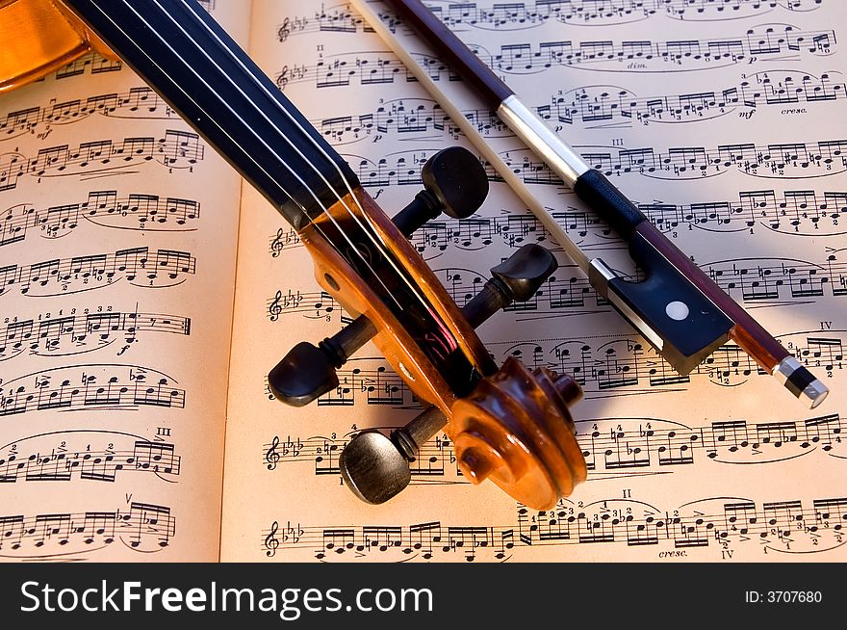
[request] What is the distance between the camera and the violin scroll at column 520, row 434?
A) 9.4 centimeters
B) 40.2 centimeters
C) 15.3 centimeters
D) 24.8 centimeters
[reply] B
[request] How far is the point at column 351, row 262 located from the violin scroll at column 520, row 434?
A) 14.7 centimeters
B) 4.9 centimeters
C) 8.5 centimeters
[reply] C
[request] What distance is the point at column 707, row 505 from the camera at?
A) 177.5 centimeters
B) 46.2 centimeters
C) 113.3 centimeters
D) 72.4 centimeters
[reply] B
